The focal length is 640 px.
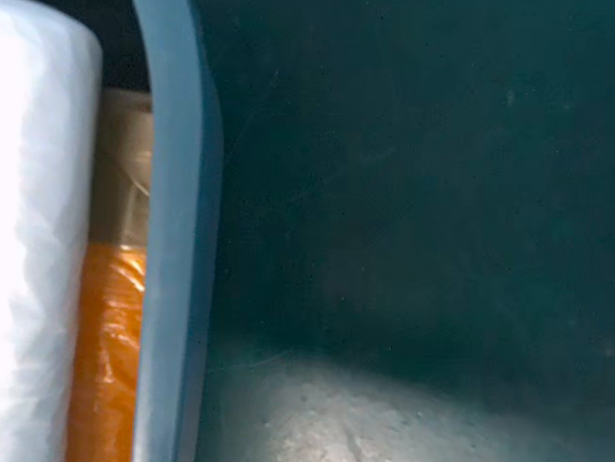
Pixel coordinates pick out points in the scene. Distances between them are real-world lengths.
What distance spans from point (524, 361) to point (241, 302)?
69mm

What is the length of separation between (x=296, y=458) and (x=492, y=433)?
4.8 cm

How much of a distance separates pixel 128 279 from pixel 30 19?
0.144 feet

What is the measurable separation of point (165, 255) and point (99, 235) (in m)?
0.023

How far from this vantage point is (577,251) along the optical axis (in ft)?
0.529

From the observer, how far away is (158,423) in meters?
0.096

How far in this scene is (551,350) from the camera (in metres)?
0.162

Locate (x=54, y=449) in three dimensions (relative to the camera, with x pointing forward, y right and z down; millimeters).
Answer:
(99, -43, 34)

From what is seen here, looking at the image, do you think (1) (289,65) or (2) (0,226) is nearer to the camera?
(2) (0,226)

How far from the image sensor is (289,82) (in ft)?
0.551

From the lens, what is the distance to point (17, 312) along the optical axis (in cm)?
9.0

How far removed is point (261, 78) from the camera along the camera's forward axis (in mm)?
168

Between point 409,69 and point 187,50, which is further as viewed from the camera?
point 409,69

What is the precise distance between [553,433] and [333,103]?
0.091 meters

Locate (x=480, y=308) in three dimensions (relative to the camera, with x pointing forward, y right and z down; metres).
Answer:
(0.163, 0.040, 0.018)

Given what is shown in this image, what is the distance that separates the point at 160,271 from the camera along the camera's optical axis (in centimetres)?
9.6

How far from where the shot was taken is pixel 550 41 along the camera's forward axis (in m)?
0.161

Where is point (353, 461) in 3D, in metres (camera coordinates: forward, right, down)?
(0.167, 0.011, 0.056)

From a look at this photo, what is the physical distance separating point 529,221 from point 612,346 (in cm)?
3.2

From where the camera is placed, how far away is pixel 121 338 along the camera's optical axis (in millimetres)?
113
